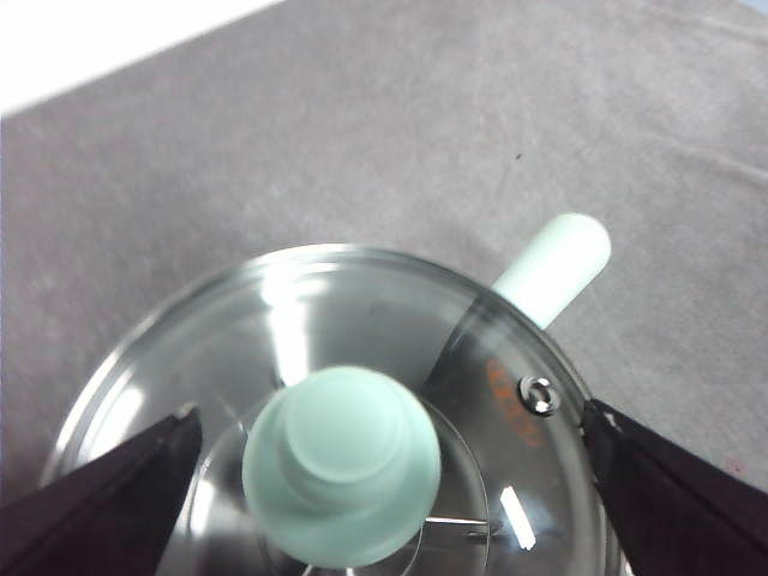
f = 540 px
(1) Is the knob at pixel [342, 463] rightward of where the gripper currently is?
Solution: nope
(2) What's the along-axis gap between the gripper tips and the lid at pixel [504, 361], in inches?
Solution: 2.2
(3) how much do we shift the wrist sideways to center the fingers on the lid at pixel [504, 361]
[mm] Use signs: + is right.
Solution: +36
